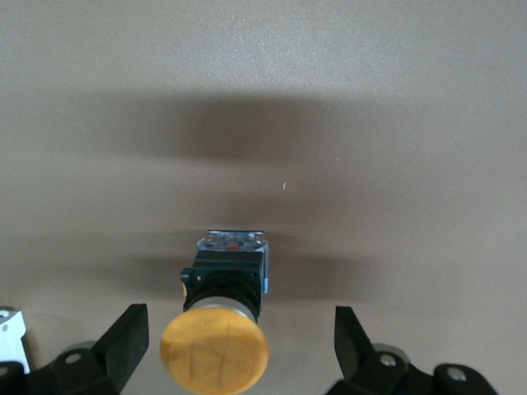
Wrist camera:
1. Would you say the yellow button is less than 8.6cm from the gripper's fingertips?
Yes.
